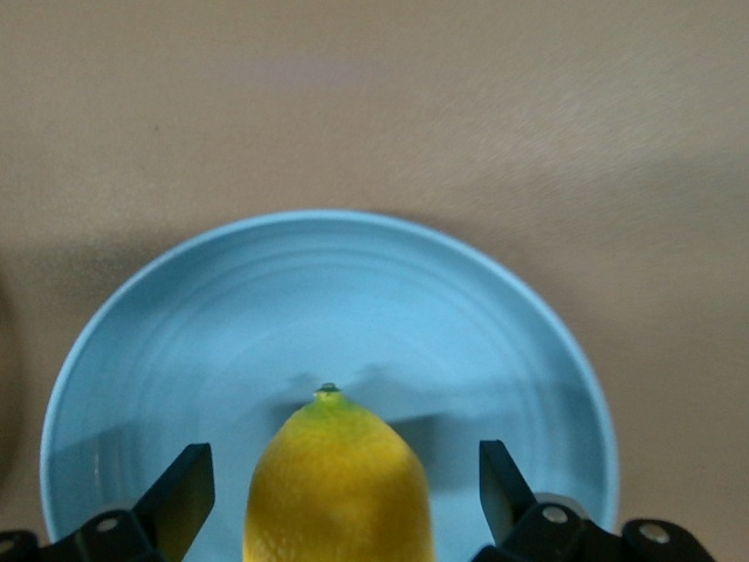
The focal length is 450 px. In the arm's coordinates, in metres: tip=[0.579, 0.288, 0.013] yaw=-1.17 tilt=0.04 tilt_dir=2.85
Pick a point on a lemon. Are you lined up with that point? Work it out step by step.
Lemon: at (339, 492)
Going straight down, the gripper lands at: (347, 447)
Offset right in the image: about 0.000 m
Offset up in the image: about 0.006 m (as if seen from straight overhead; perspective puts the point's pixel below the landing spot)
Image right, in the arm's axes = (cos(yaw), sin(yaw)) = (cos(-1.17), sin(-1.17)) = (0.390, -0.921)
Image up, in the arm's axes = (-sin(yaw), cos(yaw)) = (0.921, 0.390)
Move = offset right * image right + offset up * image up = 0.000 * (0.390, -0.921) + 0.006 * (0.921, 0.390) = (0.006, 0.002) m
New position = tip + move = (0.579, 0.288) + (0.006, 0.002) = (0.585, 0.290) m
Length of the move = sqrt(0.006^2 + 0.002^2) = 0.006 m
Lined up (within 0.02 m)? 0.006 < 0.02, so yes
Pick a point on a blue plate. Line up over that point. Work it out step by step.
Blue plate: at (269, 307)
Going straight down, the gripper lands at: (347, 447)
Offset right in the image: about -0.029 m
Offset up in the image: about 0.050 m
Image right, in the arm's axes = (cos(yaw), sin(yaw)) = (cos(-1.17), sin(-1.17)) = (0.390, -0.921)
Image up, in the arm's axes = (-sin(yaw), cos(yaw)) = (0.921, 0.390)
Move = offset right * image right + offset up * image up = -0.029 * (0.390, -0.921) + 0.050 * (0.921, 0.390) = (0.035, 0.046) m
New position = tip + move = (0.579, 0.288) + (0.035, 0.046) = (0.614, 0.334) m
Length of the move = sqrt(0.035^2 + 0.046^2) = 0.058 m
Lined up to begin with (within 0.02 m)? 0.058 >= 0.02, so no
